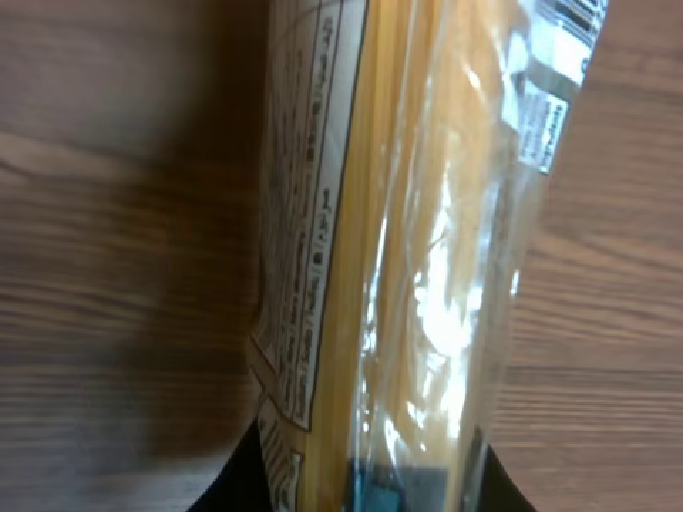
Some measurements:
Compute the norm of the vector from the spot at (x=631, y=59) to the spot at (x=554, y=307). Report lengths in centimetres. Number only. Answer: 14.9
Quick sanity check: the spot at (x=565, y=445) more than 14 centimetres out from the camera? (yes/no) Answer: yes
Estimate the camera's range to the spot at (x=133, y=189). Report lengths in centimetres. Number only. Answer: 17.5
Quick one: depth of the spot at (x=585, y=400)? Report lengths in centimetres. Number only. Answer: 25.4
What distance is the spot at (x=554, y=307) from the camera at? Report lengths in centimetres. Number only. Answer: 24.4
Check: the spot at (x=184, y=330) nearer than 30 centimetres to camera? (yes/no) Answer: yes
